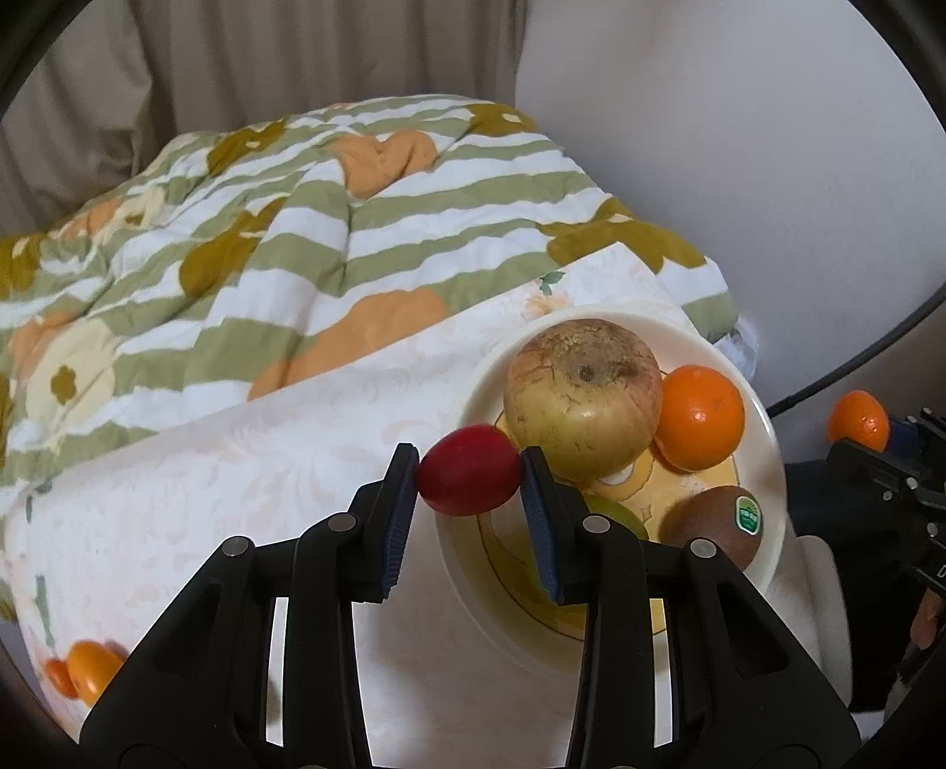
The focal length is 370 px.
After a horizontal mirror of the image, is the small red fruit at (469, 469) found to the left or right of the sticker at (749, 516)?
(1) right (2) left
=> 1
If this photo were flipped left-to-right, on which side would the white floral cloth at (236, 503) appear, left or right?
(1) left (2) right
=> 2
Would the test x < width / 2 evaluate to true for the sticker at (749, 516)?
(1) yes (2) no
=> 2
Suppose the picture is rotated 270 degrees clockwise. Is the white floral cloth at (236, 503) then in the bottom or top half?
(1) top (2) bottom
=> 2
